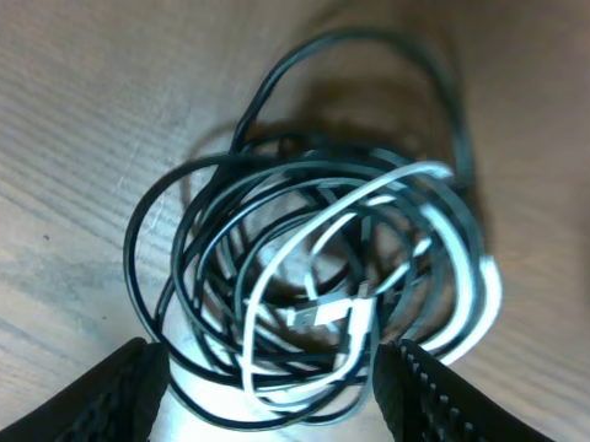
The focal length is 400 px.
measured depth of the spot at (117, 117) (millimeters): 177
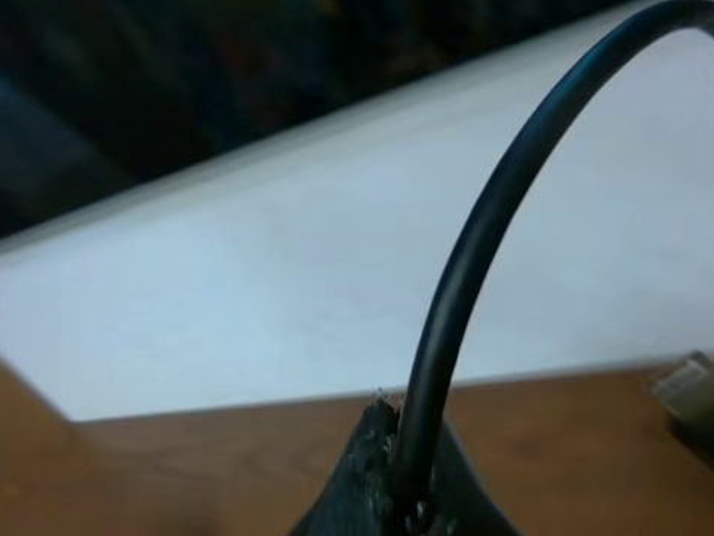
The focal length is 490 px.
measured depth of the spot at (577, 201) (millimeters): 454
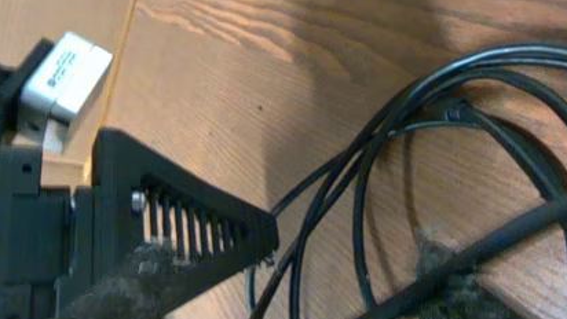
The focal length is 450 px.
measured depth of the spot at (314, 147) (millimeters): 259
